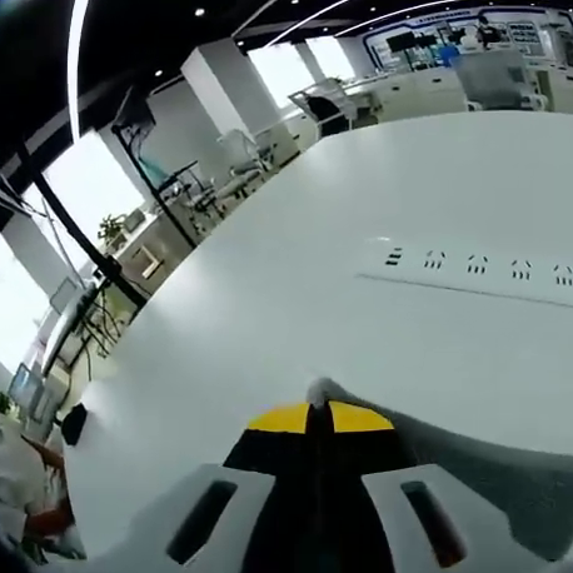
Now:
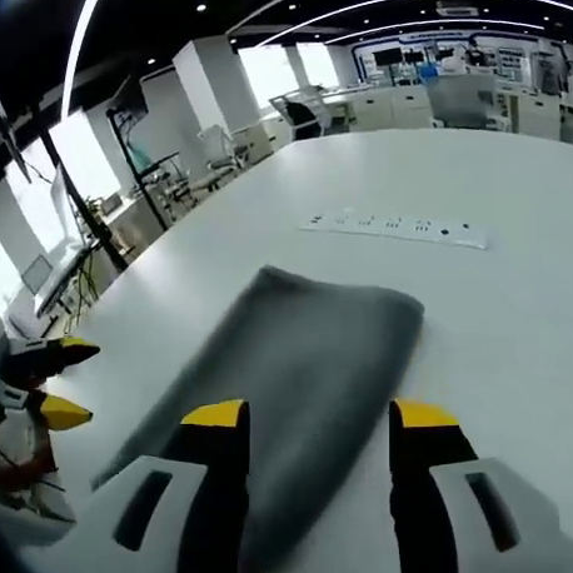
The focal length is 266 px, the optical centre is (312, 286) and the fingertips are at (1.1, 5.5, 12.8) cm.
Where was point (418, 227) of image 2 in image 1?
[558, 277]
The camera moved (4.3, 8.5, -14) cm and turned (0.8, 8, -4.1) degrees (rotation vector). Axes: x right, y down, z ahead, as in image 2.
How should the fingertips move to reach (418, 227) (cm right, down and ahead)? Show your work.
Match in image 1: (558, 277)
Lens distortion: too large to triangulate
Depth by eye ~ 31.7 cm
Right of the camera ~ 13.7 cm
Down from the camera ~ -7.7 cm
Offset = (right, down, depth) - fingertips = (13.7, -7.7, 31.7) - (1.1, 5.5, 12.8) = (12.6, -13.2, 18.9) cm
Between the fingers? no
